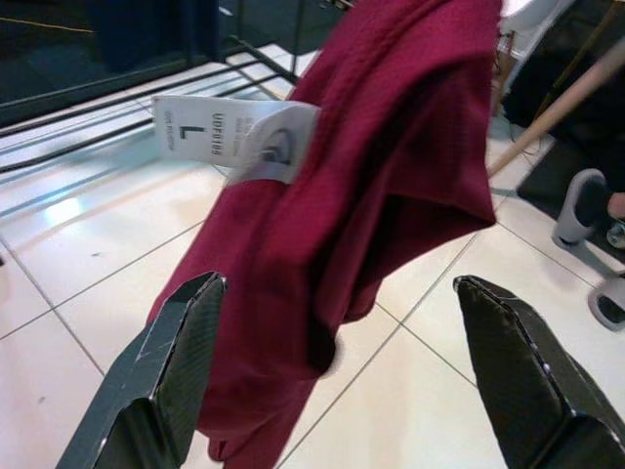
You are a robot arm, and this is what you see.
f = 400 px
Q: Pick the nearer of pixel 212,309 and pixel 412,421. Answer in a sentence.
A: Pixel 212,309 and pixel 412,421 differ in depth, and the closer of them is pixel 212,309.
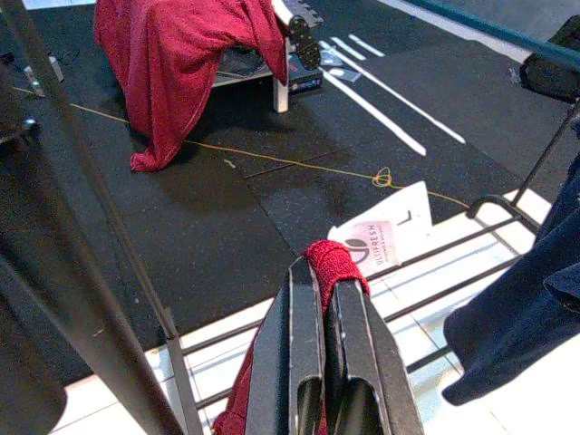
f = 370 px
Q: Pick the nearer of pixel 175,21 and pixel 236,334. Answer in a sentence.
A: Pixel 175,21 and pixel 236,334 differ in depth, and the closer of them is pixel 236,334.
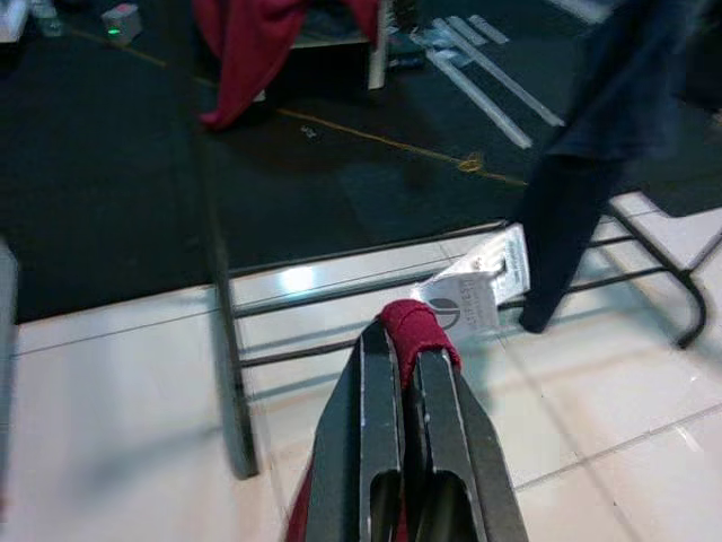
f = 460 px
Q: Pick the nearer of pixel 32,320 and pixel 222,490. Answer in a sentence.
A: Pixel 32,320 and pixel 222,490 differ in depth, and the closer of them is pixel 222,490.
